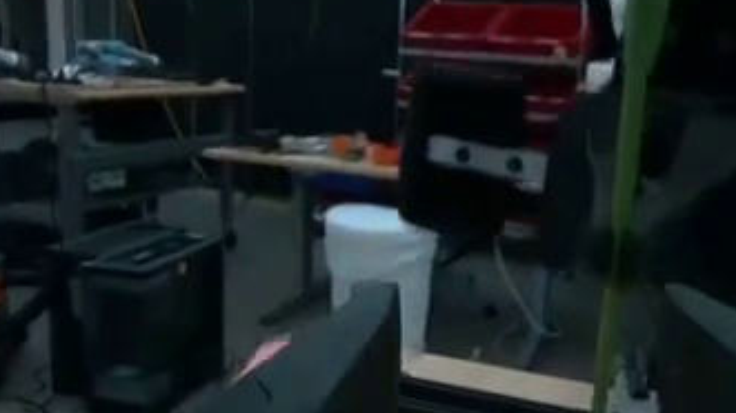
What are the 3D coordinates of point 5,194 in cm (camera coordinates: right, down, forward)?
(-169.7, -6.0, 368.1)

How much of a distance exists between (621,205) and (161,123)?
3.870 metres

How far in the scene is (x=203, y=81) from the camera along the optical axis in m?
4.033

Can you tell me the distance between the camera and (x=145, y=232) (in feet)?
8.983

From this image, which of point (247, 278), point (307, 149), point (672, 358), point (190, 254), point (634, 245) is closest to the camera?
point (672, 358)

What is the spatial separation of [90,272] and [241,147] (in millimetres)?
1157

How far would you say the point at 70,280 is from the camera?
247.5 centimetres

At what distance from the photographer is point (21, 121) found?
3.677 m

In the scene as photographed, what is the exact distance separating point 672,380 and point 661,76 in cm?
15.7

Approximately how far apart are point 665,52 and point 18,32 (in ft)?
15.998

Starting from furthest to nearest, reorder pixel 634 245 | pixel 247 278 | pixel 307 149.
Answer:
pixel 247 278
pixel 307 149
pixel 634 245

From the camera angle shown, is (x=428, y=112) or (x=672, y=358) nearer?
(x=672, y=358)

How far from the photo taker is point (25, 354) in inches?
111.23

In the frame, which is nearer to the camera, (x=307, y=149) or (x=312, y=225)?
(x=307, y=149)

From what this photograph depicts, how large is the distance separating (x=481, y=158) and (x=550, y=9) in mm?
3781

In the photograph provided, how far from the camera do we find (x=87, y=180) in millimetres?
3589

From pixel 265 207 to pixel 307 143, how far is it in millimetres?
1248

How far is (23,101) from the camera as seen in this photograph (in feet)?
11.552

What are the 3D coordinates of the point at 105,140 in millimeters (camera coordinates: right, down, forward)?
(-1255, -321, 3708)

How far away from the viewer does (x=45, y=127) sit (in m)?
3.692

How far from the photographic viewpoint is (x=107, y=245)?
257.2 cm

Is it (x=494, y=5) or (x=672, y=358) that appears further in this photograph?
(x=494, y=5)

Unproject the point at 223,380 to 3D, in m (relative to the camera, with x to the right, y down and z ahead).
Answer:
(-0.516, 0.638, 2.741)
